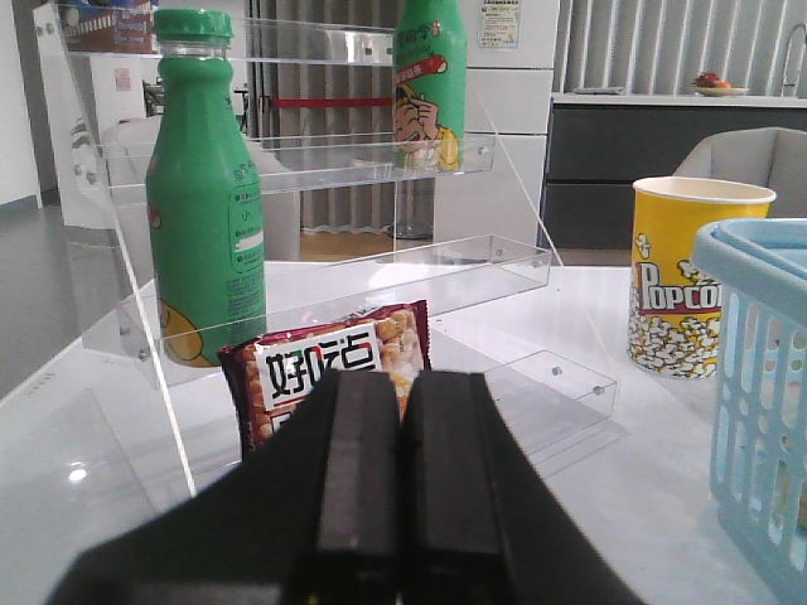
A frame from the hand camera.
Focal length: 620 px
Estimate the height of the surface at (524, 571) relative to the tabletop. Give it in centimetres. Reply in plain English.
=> It's 22.2 centimeters up.
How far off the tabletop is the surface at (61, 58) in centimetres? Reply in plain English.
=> It's 28.2 centimeters up.
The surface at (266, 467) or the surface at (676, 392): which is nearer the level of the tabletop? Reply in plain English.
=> It's the surface at (676, 392).
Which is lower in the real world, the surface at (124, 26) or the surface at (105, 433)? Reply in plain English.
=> The surface at (105, 433) is lower.
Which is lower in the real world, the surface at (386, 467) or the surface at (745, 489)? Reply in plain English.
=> It's the surface at (745, 489).
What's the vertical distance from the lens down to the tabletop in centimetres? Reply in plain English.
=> The camera is at 27.2 centimeters.
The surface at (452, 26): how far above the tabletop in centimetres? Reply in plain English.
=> Its height is 31.3 centimeters.
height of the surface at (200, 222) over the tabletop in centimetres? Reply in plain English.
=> Its height is 19.3 centimeters.
